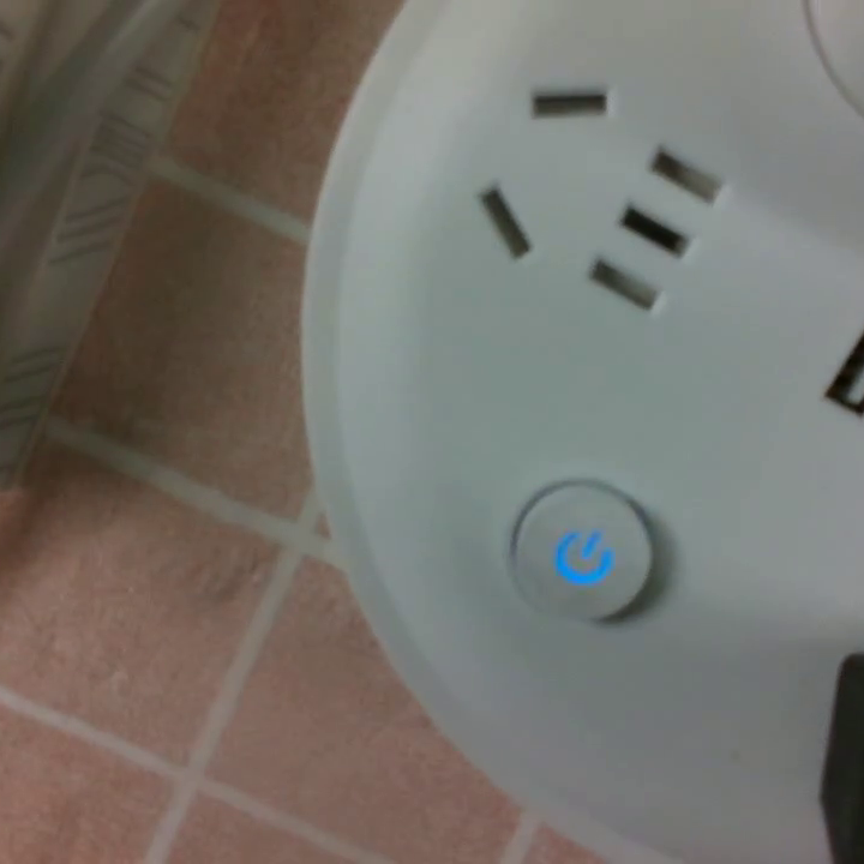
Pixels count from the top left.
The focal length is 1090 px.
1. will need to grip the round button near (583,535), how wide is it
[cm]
about 1.5 cm
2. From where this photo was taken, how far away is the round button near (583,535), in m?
about 0.118 m
